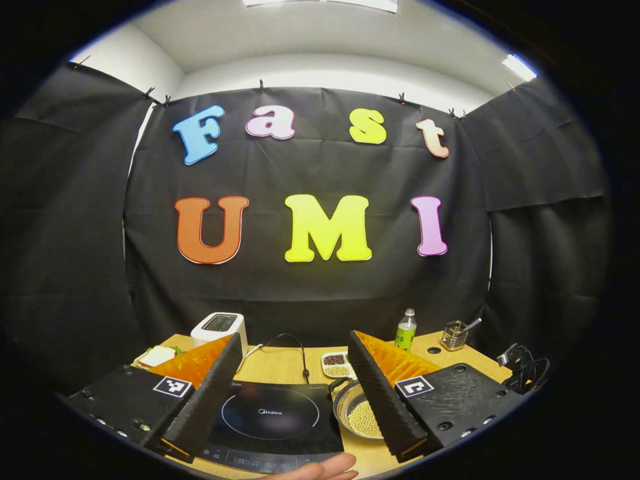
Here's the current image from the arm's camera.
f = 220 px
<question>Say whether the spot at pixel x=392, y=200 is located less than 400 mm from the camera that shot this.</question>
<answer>No.</answer>
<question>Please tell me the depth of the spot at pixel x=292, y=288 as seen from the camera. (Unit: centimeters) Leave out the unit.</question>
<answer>76.7</answer>
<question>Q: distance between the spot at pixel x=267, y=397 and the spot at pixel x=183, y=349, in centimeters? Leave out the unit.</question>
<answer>41.9</answer>
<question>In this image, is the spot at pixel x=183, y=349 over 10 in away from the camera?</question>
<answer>Yes.</answer>
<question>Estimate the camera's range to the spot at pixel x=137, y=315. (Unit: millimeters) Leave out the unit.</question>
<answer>611</answer>
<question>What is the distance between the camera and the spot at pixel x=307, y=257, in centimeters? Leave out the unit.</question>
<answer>79.4</answer>
